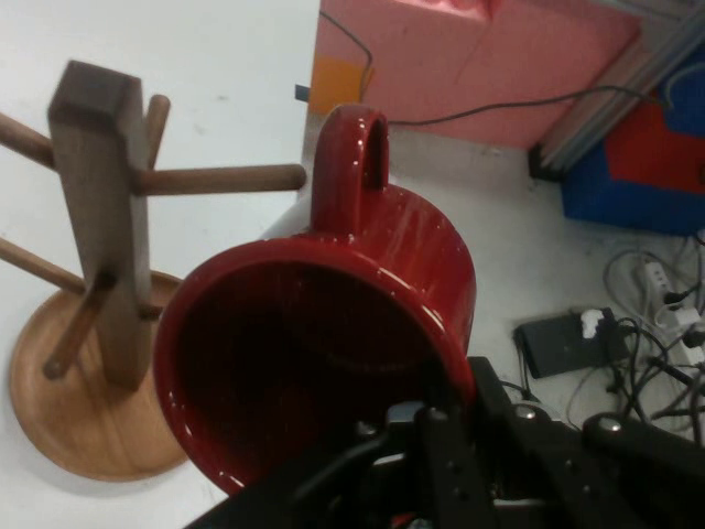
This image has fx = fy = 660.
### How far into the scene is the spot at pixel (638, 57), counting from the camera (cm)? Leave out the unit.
116.2

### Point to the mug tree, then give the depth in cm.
(106, 211), 26.6 centimetres

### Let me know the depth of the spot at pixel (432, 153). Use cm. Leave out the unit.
141.2

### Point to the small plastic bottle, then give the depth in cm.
no small plastic bottle visible

